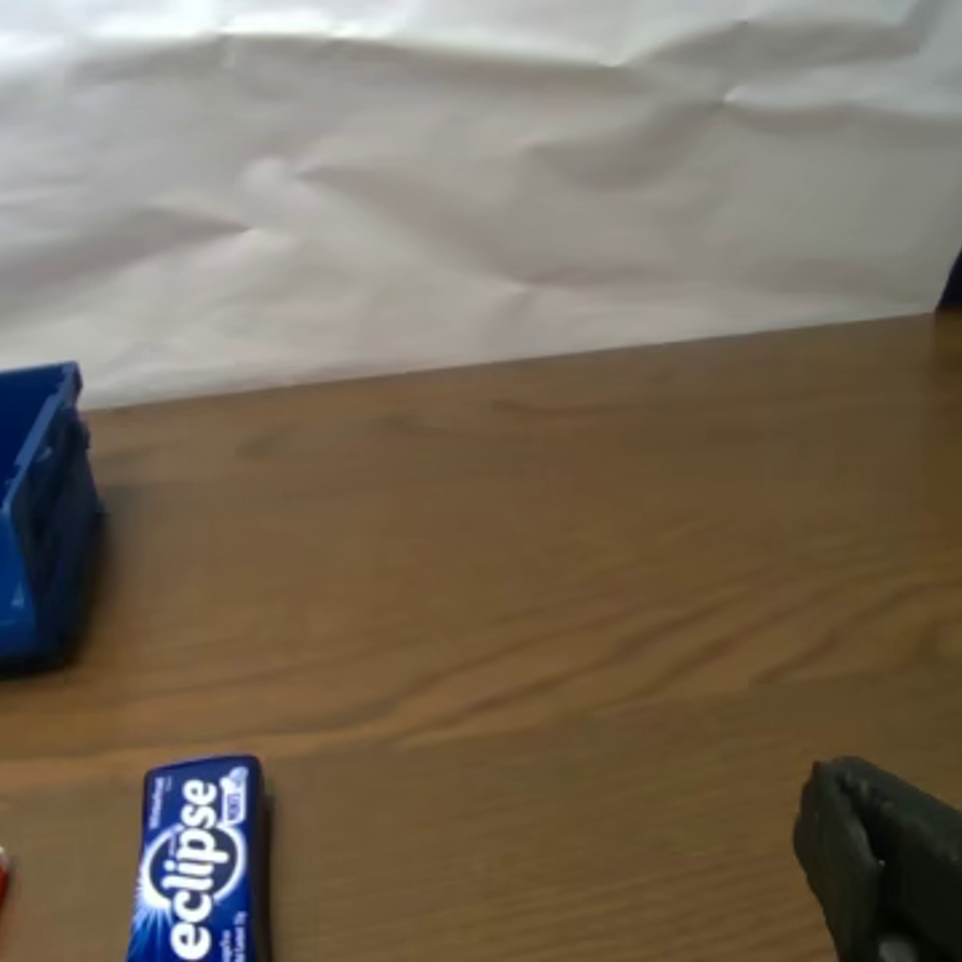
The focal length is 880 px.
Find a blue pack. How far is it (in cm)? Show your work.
Pixel: (201, 912)
Edge pixels: (140, 859), (265, 859)
Size in pixels = 265 - 140 = 125 px
Real size ≈ 3.8 cm
Distance = focal length * real size / size in pixels = 880 * 3.8 / 125 = 26.8 cm
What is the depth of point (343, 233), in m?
0.567
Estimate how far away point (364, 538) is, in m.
0.450
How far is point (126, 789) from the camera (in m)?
0.316
